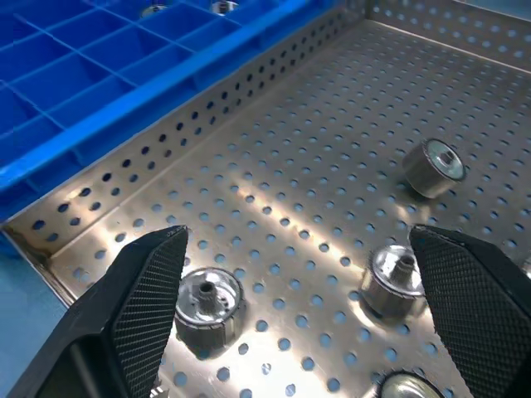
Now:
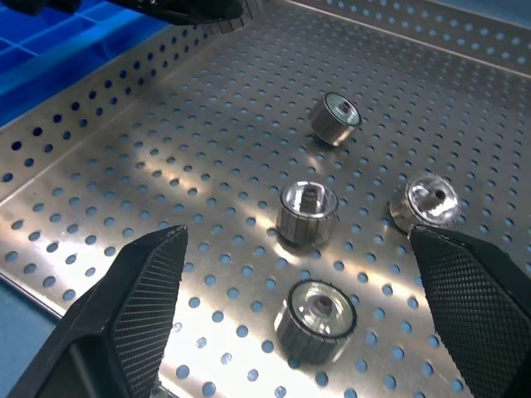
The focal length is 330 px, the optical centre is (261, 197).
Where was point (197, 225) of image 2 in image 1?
[273, 278]
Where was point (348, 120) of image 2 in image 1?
[451, 173]
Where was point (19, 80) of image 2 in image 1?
[116, 115]
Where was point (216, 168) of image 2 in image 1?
[296, 213]
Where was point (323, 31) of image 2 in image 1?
[418, 58]
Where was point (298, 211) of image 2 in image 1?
[390, 283]
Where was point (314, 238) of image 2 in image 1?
[405, 314]
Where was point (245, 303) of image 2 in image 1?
[320, 379]
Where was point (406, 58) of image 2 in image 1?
[517, 94]
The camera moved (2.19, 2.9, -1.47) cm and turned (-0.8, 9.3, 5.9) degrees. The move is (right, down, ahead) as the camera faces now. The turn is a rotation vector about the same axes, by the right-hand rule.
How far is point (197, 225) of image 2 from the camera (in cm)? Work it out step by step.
In image 1: (273, 278)
Lens distortion: small
Corrected for the turn = (273, 278) rotated by (0.8, -9.3, -5.9) degrees = (227, 275)
Shift in y = 275 - 225 = 50 px
Pixels from centre = 275 - 197 = 78 px
Depth = (focal length * move down - pixels from centre * move ahead) / shift = (330 * 2.9 - 78 * (-1.47)) / 50 = (957 - (-114.66)) / 50 = 1071.66 / 50 = 21.4 cm
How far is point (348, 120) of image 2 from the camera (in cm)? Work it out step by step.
In image 1: (451, 173)
Lens distortion: small
Corrected for the turn = (451, 173) rotated by (0.8, -9.3, -5.9) degrees = (382, 155)
Shift in y = 155 - 120 = 35 px
Pixels from centre = 155 - 197 = -42 px
Depth = (focal length * move down - pixels from centre * move ahead) / shift = (330 * 2.9 - (-42) * (-1.47)) / 35 = (957 - 61.74) / 35 = 895.26 / 35 = 25.6 cm
